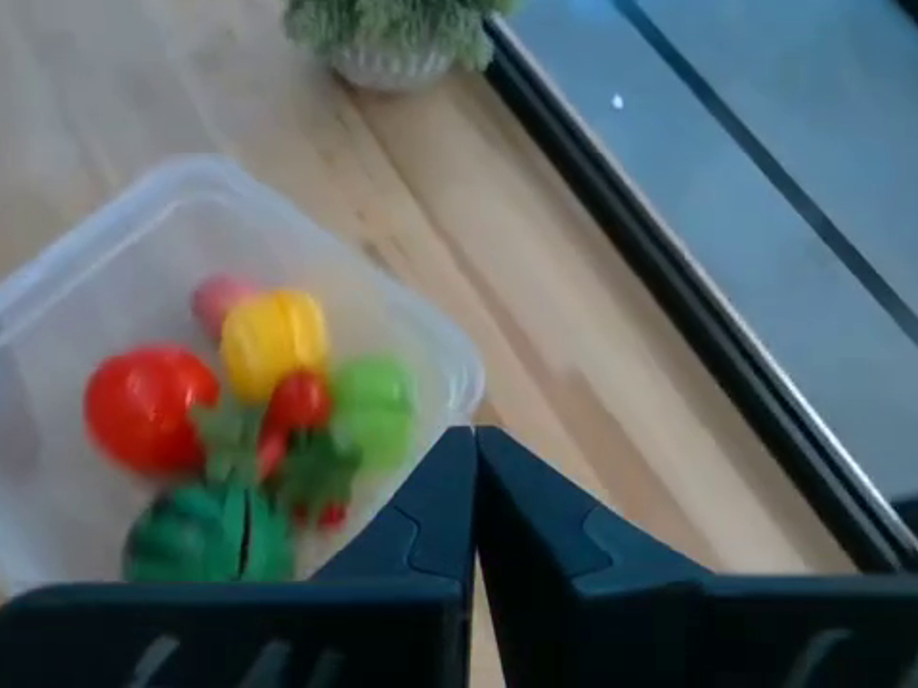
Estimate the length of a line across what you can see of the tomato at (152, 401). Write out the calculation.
Real span ≈ 5.1 cm
Endpoints: (152, 346), (152, 473)
Span in pixels = 473 - 346 = 127 px
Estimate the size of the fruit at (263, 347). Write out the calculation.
Real span ≈ 4.4 cm
Endpoints: (225, 360), (324, 327)
Span in pixels = √((324 - 225)² + (360 - 327)²) = 104 px
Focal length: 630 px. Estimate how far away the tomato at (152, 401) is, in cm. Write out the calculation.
Distance from the camera = focal length × real span / span in pixels = 630 × 5.1 / 127 = 25.3 cm
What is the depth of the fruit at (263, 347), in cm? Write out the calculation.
Distance from the camera = focal length × real span / span in pixels = 630 × 4.4 / 104 = 26.7 cm
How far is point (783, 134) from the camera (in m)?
1.756
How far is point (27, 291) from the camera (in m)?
0.235
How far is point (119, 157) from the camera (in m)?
0.346
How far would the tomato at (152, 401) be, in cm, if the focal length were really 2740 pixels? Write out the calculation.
Distance from the camera = focal length × real span / span in pixels = 2740 × 5.1 / 127 = 110.0 cm
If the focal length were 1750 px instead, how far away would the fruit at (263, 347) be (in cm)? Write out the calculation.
Distance from the camera = focal length × real span / span in pixels = 1750 × 4.4 / 104 = 74.0 cm
